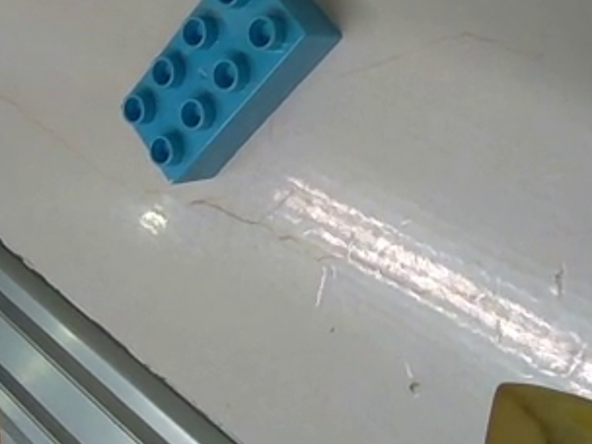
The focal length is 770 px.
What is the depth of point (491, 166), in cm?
18.6
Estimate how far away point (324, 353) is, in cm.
22.0
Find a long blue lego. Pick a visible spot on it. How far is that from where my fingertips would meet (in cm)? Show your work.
Where the fingertips would meet: at (242, 417), depth ~ 9.4 cm
Long blue lego: at (256, 36), depth ~ 20.2 cm
Forward = object depth - fingertip depth = 20.2 - 9.4 = 10.8 cm
Right of the fingertips ~ 0.5 cm
Down from the fingertips ~ -6.2 cm
Straight-line distance = sqrt(forward**2 + right**2 + down**2) = sqrt(10.8**2 + 0.5**2 + (-6.2)**2) = 12.5 cm
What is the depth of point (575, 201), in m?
0.175
